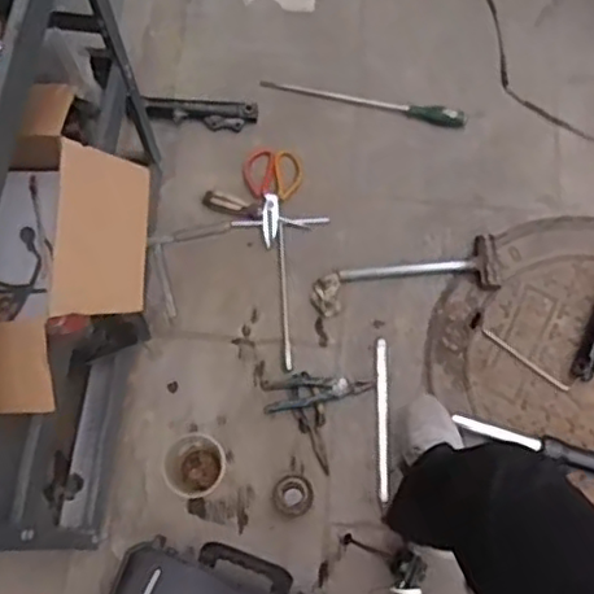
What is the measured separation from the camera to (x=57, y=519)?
4.077 feet

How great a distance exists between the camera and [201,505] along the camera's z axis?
4.390ft

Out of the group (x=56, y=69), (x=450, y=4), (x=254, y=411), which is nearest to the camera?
(x=56, y=69)

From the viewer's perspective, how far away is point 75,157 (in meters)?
0.876

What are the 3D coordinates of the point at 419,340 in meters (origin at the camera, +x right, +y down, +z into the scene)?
(0.223, 0.079, 1.432)

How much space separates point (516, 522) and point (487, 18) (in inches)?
50.58

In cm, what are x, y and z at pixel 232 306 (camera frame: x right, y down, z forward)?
(-11.7, 1.8, 144.7)

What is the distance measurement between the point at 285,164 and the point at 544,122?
531mm

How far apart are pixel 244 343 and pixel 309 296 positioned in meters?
0.148

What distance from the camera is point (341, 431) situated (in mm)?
1372

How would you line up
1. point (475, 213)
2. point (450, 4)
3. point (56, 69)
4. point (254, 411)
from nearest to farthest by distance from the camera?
1. point (56, 69)
2. point (254, 411)
3. point (475, 213)
4. point (450, 4)

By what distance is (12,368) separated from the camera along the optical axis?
0.868 m

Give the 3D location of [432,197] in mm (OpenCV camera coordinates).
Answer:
(263, -192, 1521)

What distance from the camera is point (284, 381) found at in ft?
4.578

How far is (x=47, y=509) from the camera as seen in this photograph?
125.6 cm

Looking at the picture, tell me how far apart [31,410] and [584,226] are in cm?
111.0

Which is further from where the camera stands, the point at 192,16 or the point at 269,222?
the point at 192,16

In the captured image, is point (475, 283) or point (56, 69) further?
point (475, 283)

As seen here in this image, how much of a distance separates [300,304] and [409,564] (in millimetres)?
486

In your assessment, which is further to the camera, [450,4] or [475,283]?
[450,4]

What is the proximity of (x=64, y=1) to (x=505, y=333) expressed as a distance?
0.920 meters

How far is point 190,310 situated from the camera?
1447 mm

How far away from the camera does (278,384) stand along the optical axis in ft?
4.573
